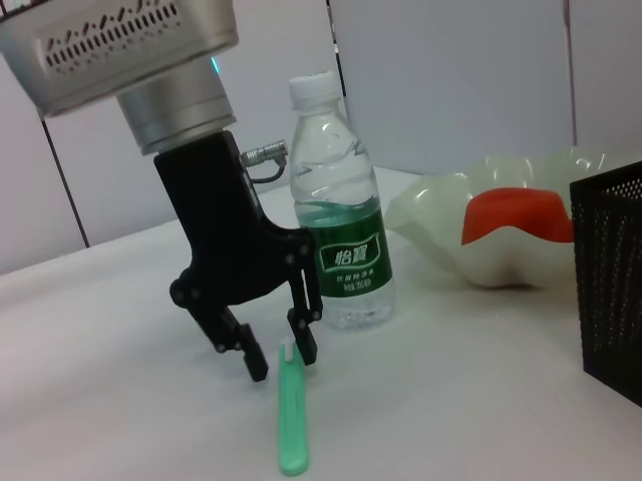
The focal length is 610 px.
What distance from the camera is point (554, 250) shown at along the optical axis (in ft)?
1.259

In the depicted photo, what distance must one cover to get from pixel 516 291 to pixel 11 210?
2.013ft

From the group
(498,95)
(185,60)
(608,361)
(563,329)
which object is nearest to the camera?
(185,60)

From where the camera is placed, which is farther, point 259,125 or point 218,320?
point 259,125

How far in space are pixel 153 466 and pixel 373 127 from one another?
0.617 m

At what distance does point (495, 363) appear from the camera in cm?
36.4

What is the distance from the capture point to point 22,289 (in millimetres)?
666

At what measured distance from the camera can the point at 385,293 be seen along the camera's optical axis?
432 millimetres

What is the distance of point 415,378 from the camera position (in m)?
0.365

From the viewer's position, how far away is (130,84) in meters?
0.267

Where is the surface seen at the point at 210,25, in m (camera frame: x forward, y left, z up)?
(0.265, 0.051, 0.094)

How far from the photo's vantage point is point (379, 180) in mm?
815

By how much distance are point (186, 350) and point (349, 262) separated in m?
0.145

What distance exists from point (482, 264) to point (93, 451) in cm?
27.2

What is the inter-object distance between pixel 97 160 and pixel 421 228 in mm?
505

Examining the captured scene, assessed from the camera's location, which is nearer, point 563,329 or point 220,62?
point 563,329

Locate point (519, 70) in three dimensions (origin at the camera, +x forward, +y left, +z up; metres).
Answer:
(0.599, -0.187, 0.168)

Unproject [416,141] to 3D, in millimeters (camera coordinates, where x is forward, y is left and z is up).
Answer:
(784, -115, 130)

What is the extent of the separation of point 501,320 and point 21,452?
31.4cm

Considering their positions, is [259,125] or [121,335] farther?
[259,125]

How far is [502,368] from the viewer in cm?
35.8

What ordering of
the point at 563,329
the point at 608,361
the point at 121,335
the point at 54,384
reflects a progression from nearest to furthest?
the point at 608,361
the point at 563,329
the point at 54,384
the point at 121,335

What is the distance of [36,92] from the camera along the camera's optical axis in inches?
10.44
